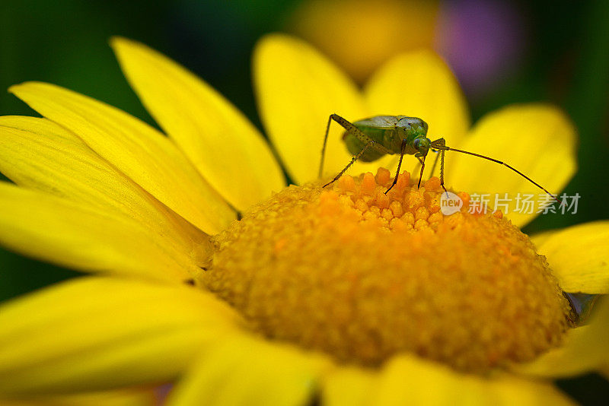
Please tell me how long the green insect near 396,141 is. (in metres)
I'd put the green insect near 396,141 at 0.013 m.
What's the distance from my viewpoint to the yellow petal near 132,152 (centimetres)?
About 4.8 cm.
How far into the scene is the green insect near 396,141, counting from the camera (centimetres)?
I'd estimate 5.5 cm.
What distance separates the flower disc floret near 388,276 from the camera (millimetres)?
42 mm or so.
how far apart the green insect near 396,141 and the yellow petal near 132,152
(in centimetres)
Approximately 1.5 cm.
